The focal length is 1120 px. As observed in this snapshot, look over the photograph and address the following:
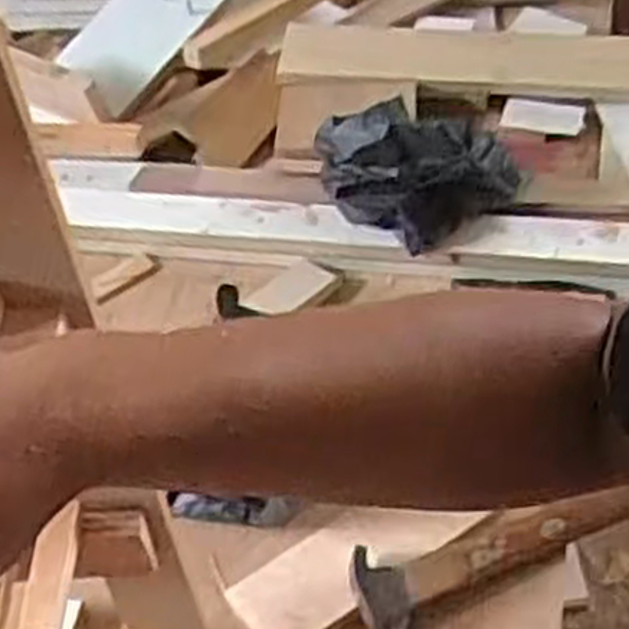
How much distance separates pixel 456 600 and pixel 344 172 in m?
0.415

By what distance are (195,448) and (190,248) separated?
721 mm

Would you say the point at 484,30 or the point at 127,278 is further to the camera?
the point at 484,30

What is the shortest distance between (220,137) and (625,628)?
900mm

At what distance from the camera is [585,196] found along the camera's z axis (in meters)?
1.078

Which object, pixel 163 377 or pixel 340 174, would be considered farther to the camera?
pixel 340 174

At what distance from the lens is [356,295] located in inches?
41.76

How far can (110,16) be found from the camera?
51.15 inches

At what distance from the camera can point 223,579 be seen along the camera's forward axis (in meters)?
0.842

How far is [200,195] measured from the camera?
1.133 m

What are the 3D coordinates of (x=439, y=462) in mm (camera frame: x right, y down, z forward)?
(49, 58, 438)

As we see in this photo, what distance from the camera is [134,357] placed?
1.275 feet

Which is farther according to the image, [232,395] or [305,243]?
[305,243]

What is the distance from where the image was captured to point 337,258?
1059mm

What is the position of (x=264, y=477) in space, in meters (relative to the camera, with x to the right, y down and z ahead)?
(-0.018, 0.059, 0.411)

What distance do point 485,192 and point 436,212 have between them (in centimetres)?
5.2

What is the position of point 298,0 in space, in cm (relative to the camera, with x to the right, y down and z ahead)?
(-1.8, -37.0, 132.6)

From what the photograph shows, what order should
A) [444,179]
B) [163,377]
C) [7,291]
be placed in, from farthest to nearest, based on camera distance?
[444,179], [7,291], [163,377]

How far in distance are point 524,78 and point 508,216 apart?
22.2 cm

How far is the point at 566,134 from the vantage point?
1202mm

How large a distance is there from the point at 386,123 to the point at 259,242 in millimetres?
172

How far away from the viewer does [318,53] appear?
126.2 cm

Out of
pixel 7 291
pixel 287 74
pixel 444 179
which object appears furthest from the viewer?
pixel 287 74
